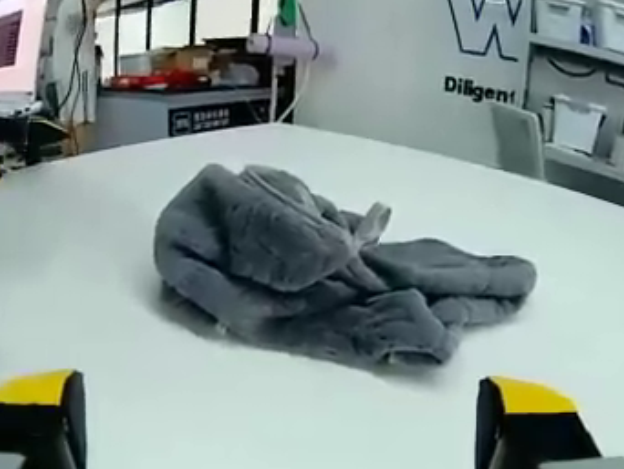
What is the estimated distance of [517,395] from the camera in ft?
0.30

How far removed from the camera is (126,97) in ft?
7.13

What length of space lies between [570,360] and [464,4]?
2.55m

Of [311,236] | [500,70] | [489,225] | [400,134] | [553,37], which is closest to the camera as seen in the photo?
[311,236]

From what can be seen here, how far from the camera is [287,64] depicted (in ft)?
8.09

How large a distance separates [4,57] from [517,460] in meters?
0.88

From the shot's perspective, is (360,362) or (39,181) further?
(39,181)

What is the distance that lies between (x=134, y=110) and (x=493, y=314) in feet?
8.20

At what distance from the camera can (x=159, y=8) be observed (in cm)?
398.3

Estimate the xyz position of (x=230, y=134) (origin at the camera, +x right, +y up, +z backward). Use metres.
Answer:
(-0.214, 0.265, -0.977)

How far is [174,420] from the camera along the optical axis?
20.0cm

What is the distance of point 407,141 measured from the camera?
2.59 metres

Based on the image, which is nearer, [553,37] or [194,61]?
[553,37]

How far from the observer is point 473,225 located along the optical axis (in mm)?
518

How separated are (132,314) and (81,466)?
8.86 inches

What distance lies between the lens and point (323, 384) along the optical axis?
0.24m

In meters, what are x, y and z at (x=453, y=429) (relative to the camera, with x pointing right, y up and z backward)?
(0.090, -0.124, -0.208)

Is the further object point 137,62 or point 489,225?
point 137,62

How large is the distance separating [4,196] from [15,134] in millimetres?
284

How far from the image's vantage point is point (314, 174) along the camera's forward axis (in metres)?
0.69

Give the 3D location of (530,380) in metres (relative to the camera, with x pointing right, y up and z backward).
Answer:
(0.166, -0.114, -0.244)

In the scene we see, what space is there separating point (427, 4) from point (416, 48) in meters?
0.33

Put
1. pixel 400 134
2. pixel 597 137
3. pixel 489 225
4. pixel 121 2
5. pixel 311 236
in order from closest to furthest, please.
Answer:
1. pixel 311 236
2. pixel 489 225
3. pixel 597 137
4. pixel 400 134
5. pixel 121 2
